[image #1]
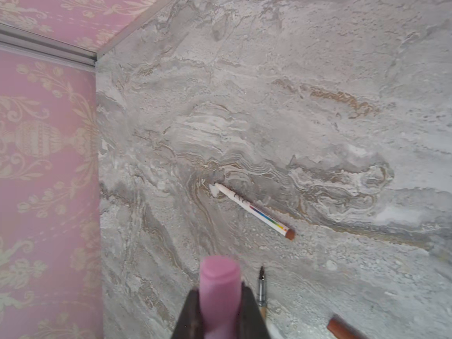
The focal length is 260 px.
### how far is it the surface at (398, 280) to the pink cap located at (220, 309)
9.4 inches

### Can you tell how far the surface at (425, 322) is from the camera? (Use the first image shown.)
9.4 inches

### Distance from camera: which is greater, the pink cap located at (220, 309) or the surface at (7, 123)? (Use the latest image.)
the surface at (7, 123)

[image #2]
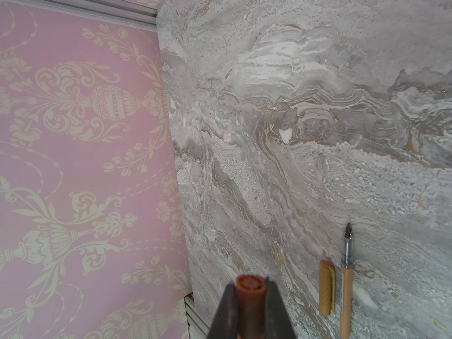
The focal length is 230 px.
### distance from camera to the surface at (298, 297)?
11.8 inches

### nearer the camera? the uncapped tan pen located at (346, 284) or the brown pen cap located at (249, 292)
the brown pen cap

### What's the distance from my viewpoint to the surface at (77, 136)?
21.7 inches

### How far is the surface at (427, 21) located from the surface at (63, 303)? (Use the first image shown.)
31.6 inches

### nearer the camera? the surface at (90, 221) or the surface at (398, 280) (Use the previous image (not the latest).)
the surface at (398, 280)

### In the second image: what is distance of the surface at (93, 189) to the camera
22.4 inches

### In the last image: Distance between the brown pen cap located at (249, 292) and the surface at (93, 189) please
22.6 inches

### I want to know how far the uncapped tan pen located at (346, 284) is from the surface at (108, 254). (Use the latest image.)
21.5 inches

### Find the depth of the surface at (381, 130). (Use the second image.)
7.3 inches

